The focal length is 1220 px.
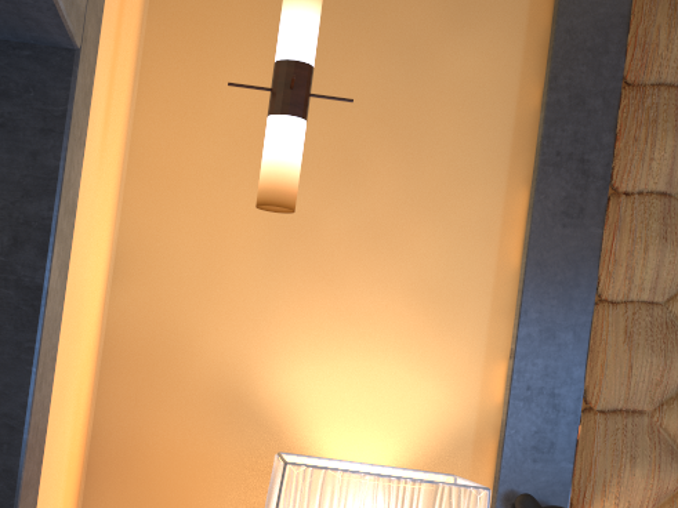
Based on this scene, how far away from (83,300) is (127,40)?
2.24 ft

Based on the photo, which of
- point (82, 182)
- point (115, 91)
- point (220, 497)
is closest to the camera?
point (82, 182)

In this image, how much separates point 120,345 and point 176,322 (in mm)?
162

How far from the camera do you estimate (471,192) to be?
3387 millimetres

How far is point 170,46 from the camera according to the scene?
3.36 m

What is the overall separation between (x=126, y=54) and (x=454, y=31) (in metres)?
0.93

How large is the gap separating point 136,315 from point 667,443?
1.46 m

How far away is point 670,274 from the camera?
332 cm

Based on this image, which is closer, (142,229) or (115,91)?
(115,91)

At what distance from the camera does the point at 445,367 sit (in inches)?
131

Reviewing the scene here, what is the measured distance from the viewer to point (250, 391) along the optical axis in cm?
328

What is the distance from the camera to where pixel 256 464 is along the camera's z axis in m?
3.26

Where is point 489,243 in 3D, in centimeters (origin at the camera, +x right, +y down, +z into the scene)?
(41, -3, 338)

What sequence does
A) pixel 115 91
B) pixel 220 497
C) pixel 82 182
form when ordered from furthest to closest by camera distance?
pixel 220 497 > pixel 115 91 > pixel 82 182

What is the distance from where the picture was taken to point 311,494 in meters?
2.69

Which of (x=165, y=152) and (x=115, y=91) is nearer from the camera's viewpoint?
(x=115, y=91)

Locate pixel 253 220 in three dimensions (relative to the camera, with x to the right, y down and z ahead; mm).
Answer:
(-233, -91, 3327)

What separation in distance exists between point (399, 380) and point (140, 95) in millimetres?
1042

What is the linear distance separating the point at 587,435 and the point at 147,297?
1231 mm

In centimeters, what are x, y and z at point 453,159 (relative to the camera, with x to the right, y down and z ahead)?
(31, -25, 339)

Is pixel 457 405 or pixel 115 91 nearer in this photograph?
pixel 115 91

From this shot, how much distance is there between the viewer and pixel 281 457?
2890 millimetres

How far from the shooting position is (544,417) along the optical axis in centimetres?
328
